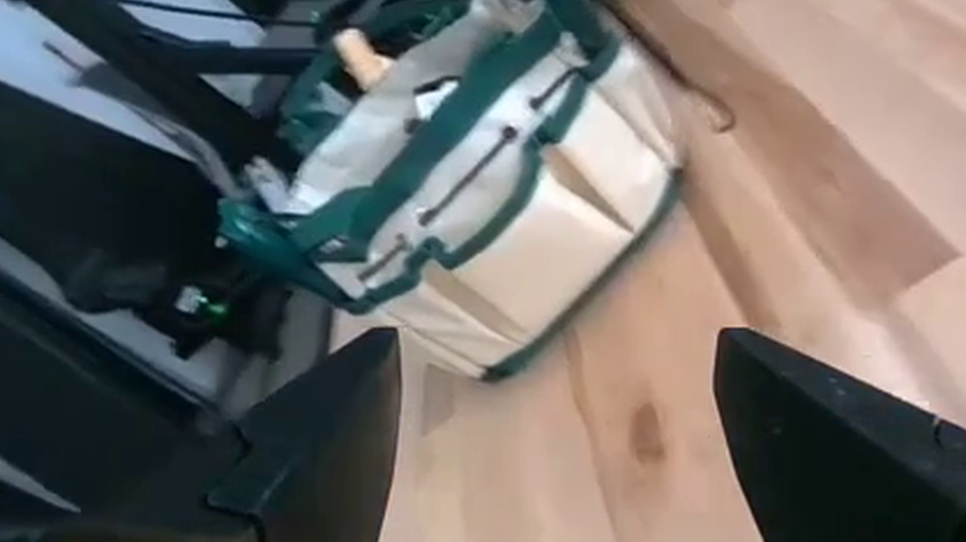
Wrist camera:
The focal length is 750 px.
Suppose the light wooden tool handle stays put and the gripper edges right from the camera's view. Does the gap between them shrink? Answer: no
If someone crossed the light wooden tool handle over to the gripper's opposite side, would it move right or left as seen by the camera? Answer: right
